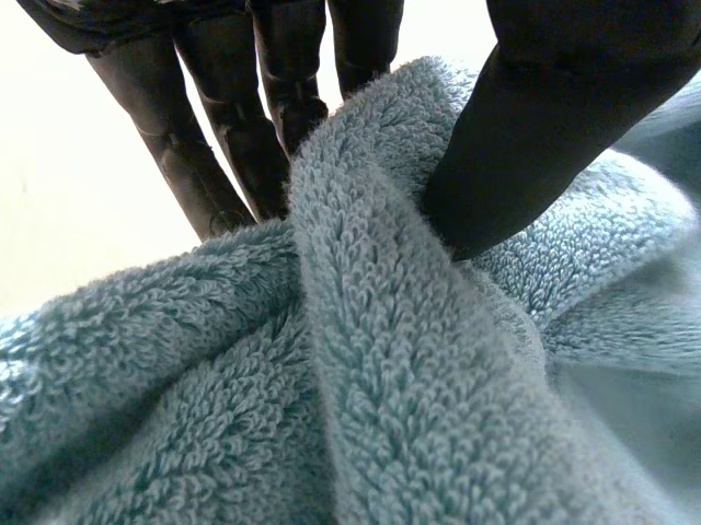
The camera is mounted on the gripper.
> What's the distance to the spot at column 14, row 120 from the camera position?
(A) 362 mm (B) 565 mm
(B) 565 mm
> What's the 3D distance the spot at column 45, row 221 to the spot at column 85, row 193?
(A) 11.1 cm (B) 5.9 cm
(B) 5.9 cm
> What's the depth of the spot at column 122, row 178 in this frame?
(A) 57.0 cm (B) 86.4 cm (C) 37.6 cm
(A) 57.0 cm
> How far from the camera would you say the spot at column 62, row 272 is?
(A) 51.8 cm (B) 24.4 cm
(A) 51.8 cm
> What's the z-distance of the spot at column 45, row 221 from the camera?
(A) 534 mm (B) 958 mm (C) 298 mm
(A) 534 mm
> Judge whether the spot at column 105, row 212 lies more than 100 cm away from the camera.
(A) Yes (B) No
(B) No
